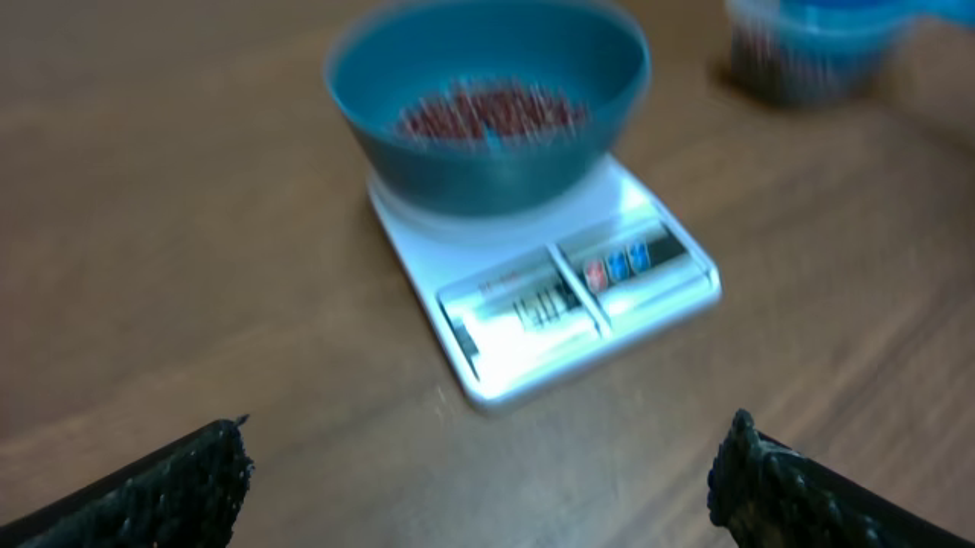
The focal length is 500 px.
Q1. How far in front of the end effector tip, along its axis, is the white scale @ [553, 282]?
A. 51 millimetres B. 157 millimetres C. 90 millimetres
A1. B.

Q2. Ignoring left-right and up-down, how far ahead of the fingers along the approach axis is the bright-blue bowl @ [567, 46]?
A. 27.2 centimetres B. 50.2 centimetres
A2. A.

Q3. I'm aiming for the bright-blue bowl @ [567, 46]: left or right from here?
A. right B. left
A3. A.

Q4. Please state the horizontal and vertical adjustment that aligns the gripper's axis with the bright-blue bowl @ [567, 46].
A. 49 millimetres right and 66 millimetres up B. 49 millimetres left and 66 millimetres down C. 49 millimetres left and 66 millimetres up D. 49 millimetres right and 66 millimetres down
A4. A.

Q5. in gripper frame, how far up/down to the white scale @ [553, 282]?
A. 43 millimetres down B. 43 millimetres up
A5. A.

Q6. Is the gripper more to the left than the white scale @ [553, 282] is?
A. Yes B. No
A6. A.

